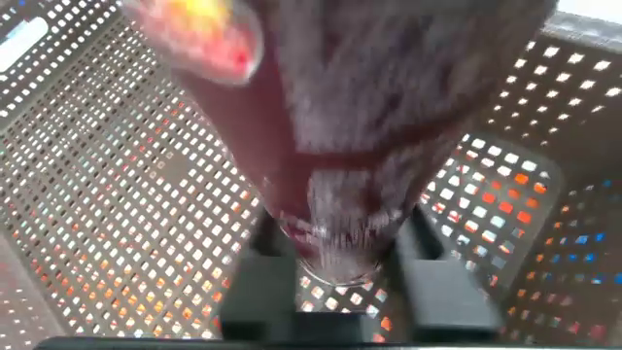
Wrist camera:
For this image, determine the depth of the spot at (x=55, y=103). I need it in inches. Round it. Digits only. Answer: 13
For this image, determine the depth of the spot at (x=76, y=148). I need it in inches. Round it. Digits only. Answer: 12
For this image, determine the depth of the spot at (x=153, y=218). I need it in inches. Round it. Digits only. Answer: 10
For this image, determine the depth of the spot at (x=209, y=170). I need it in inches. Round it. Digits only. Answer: 10
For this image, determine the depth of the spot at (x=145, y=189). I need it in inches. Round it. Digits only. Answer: 11
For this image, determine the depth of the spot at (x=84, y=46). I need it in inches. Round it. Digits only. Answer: 14
